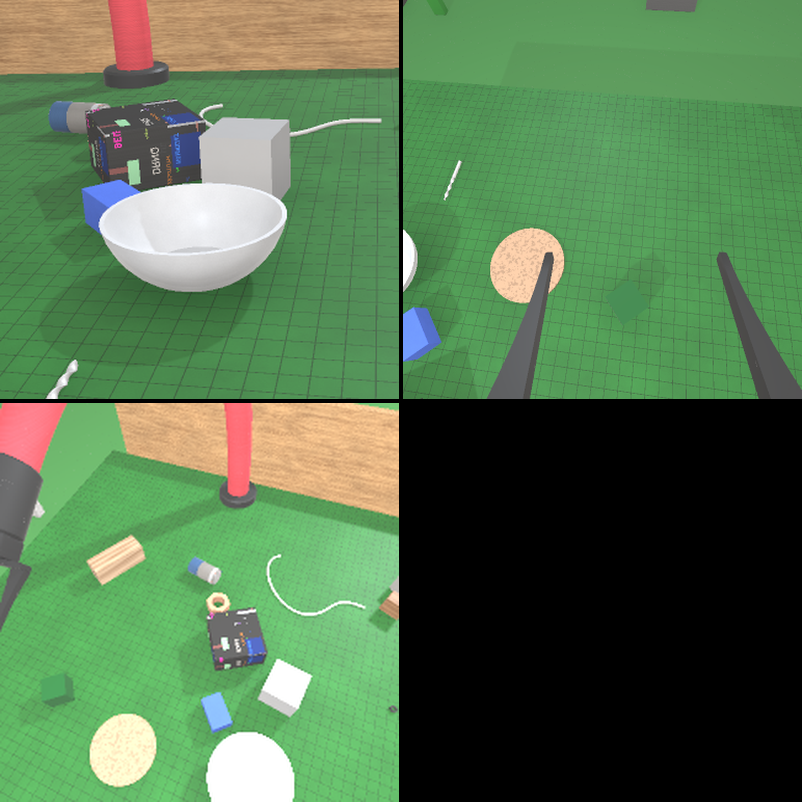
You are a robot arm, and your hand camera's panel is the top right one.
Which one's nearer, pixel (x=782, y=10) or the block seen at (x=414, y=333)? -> the block seen at (x=414, y=333)
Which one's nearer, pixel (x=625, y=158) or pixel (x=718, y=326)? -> pixel (x=718, y=326)
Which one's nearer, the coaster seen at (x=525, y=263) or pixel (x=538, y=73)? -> the coaster seen at (x=525, y=263)
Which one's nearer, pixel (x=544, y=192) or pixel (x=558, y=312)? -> pixel (x=558, y=312)
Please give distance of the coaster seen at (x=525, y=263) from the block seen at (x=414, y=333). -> 14.6 cm
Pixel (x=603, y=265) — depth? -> 39.1 cm
